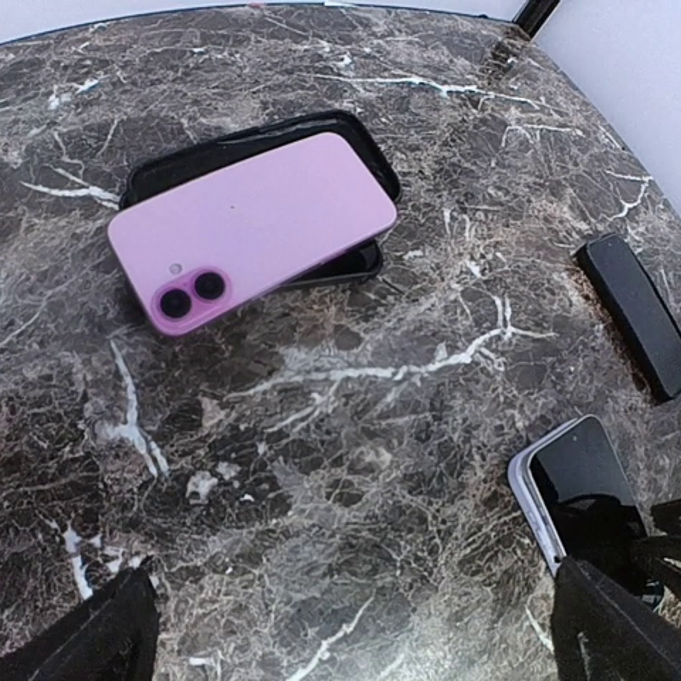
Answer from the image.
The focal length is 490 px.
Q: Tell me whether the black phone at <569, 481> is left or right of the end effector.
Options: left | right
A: right
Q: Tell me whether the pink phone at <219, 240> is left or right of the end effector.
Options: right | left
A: left
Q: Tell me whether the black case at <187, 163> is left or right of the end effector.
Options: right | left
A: left
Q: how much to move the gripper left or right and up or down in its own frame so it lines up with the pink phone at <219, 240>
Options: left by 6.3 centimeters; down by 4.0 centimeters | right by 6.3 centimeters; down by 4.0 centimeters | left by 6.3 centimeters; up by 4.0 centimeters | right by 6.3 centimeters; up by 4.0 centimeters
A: left by 6.3 centimeters; up by 4.0 centimeters
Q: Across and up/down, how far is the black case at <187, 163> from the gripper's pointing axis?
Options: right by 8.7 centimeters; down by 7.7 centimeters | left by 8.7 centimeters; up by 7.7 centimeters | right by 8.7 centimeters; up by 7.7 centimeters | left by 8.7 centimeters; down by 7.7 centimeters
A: left by 8.7 centimeters; up by 7.7 centimeters
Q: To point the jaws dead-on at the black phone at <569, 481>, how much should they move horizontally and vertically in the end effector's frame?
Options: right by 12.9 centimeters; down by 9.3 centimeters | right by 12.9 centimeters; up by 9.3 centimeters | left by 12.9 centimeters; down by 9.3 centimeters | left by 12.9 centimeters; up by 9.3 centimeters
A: right by 12.9 centimeters; down by 9.3 centimeters
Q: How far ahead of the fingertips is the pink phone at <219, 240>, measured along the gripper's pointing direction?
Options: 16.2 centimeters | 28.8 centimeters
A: 16.2 centimeters
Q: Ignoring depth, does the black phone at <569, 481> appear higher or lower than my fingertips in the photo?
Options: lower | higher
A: higher
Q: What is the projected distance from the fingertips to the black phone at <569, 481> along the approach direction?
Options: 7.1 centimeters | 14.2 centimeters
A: 14.2 centimeters
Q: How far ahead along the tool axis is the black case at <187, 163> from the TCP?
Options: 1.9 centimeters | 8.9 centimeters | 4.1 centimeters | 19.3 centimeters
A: 19.3 centimeters
